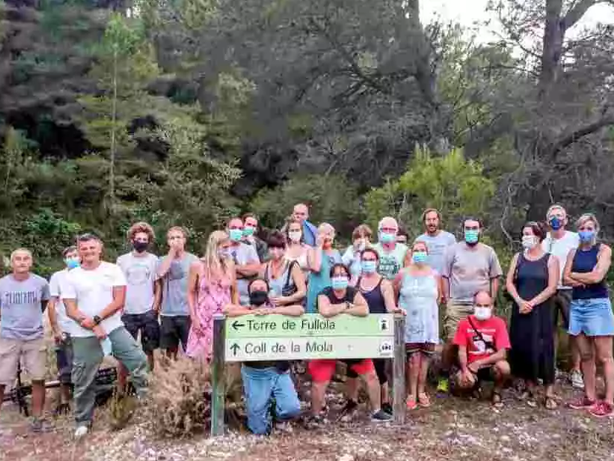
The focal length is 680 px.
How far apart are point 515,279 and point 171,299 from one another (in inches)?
115

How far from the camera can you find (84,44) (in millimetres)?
21645

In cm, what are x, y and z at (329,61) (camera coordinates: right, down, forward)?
(38, -289, 1159)

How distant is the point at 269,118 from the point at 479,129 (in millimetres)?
3713

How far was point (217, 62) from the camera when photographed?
11.7 metres

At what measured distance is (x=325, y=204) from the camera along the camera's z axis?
36.8 ft

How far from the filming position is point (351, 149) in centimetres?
1173

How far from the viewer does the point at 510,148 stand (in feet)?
35.7

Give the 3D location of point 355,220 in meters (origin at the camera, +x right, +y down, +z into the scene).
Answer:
(0.81, -0.16, 11.20)

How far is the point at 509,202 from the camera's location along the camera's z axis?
960cm

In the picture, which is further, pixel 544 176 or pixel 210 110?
pixel 210 110

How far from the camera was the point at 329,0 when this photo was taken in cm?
1044

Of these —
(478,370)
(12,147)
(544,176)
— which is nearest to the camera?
(478,370)

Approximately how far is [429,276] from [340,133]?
7.13 m

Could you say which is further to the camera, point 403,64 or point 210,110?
point 210,110

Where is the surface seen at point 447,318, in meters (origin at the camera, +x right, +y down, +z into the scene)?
(1.25, 0.78, 5.99)

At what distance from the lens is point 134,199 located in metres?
21.1

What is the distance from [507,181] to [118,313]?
6438mm

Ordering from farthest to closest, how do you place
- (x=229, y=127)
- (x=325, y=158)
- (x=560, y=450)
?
1. (x=229, y=127)
2. (x=325, y=158)
3. (x=560, y=450)

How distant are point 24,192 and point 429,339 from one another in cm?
1823

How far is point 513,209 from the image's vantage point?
979 centimetres

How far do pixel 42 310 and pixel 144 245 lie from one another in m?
0.96

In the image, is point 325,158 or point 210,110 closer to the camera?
point 325,158
